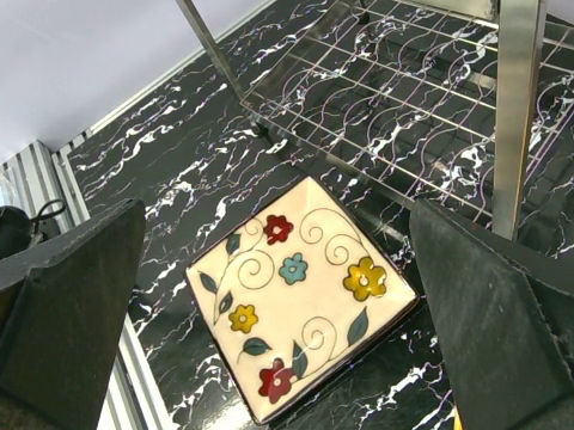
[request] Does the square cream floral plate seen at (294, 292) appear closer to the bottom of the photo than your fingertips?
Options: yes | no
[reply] yes
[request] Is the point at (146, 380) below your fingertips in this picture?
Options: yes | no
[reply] yes
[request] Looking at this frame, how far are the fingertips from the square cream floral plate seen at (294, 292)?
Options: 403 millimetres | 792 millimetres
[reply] 403 millimetres
